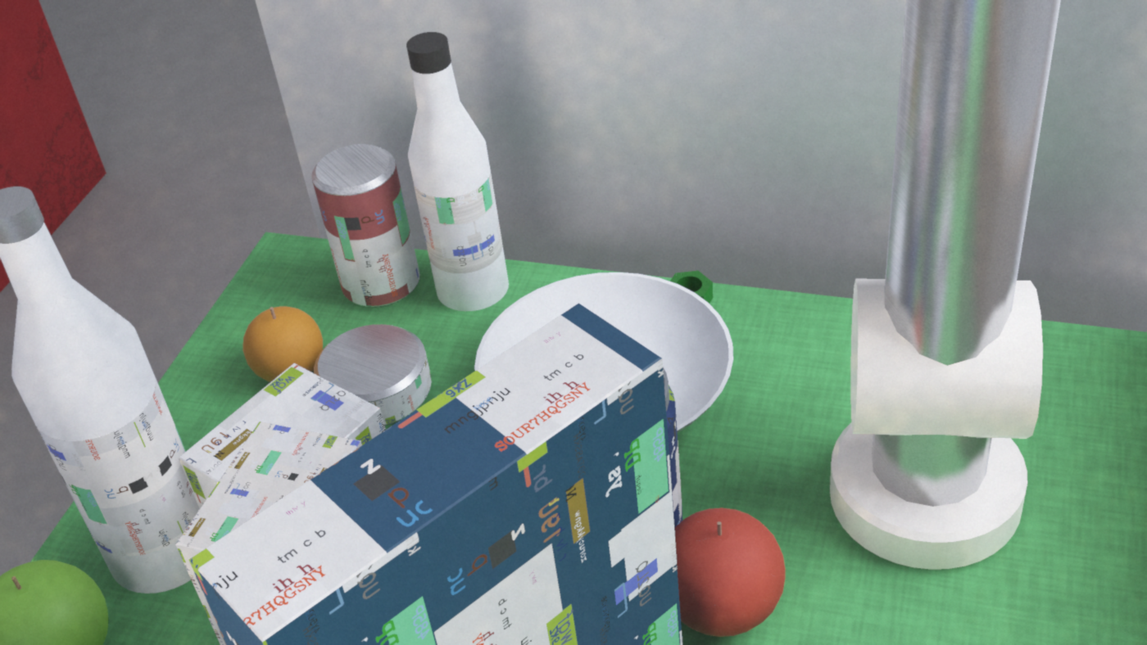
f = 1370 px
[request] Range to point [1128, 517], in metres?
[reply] approximately 0.899 m
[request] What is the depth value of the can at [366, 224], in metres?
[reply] approximately 1.070 m
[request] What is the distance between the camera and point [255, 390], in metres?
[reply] approximately 1.070 m
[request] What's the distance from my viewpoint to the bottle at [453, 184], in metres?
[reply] approximately 1.033 m
